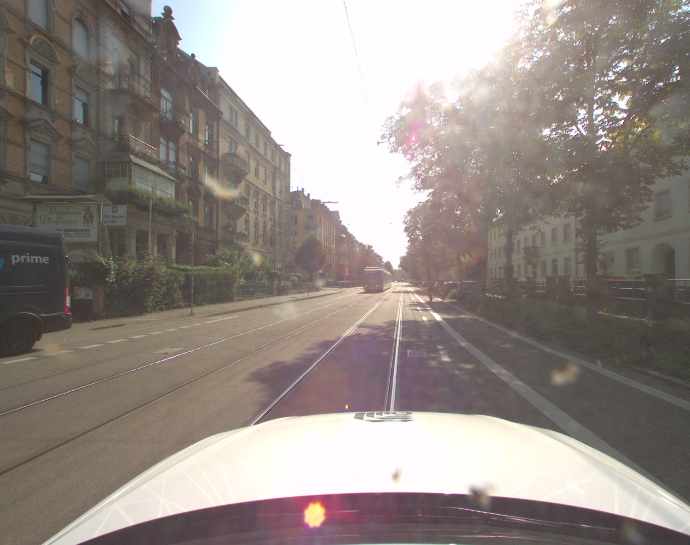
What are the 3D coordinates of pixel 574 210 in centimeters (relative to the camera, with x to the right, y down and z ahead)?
(638, -169, 928)

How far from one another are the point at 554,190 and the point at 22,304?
17.6 metres

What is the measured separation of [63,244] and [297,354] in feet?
19.9

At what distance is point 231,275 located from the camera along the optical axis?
23713mm

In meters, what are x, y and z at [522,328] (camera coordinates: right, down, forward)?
(5.53, 1.73, 10.47)

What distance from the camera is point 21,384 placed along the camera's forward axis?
568 centimetres

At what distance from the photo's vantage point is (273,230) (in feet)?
160

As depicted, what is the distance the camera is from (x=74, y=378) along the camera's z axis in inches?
241

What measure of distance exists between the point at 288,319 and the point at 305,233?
5769 centimetres

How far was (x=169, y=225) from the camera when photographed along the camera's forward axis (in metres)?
24.5

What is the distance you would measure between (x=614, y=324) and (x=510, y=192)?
26.5 feet

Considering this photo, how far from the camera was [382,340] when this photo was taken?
9243 millimetres

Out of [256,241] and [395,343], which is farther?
[256,241]

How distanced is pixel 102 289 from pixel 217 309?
249 inches

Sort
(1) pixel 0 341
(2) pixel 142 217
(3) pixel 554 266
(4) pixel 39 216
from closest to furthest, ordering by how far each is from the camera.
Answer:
1. (1) pixel 0 341
2. (4) pixel 39 216
3. (2) pixel 142 217
4. (3) pixel 554 266

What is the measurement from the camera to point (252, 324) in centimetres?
1293

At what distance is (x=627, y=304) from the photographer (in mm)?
12863

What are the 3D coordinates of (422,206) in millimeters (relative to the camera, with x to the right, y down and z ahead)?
(7348, -6054, 32393)

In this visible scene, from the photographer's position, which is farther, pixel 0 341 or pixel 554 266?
pixel 554 266

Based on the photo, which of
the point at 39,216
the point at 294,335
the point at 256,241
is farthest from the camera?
the point at 256,241

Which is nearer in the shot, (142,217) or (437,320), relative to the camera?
(437,320)

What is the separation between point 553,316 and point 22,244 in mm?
12727

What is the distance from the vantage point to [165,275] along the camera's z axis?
17.6 meters
